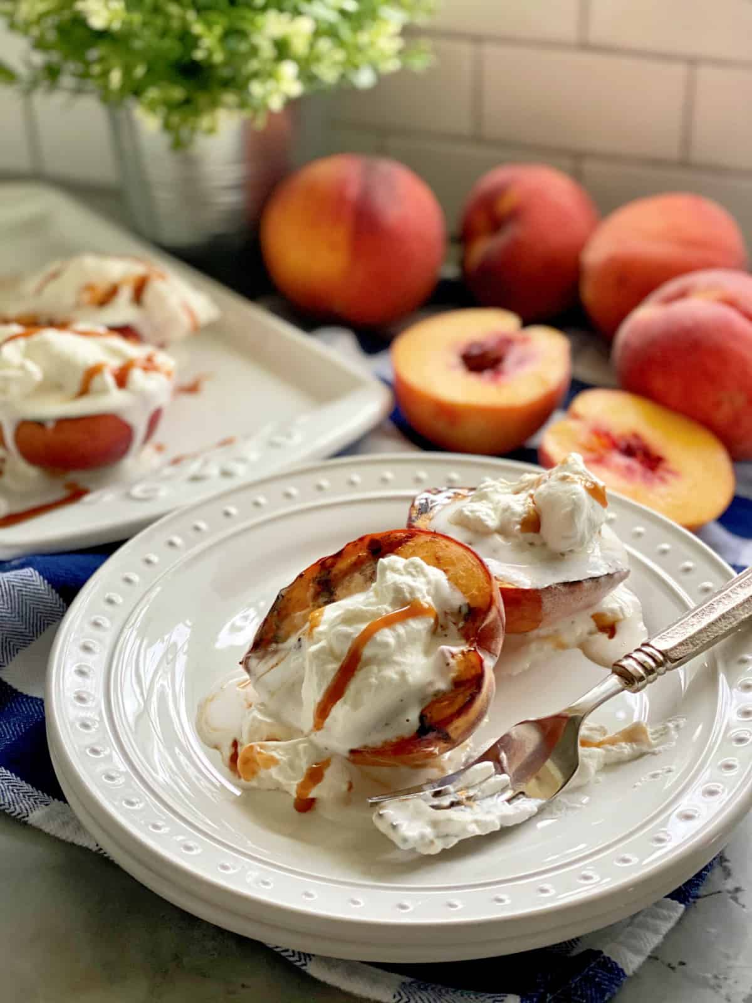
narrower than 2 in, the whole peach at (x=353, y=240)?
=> no
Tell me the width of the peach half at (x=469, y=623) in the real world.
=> 7.0 cm
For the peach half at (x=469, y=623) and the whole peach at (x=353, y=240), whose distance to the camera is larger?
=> the whole peach
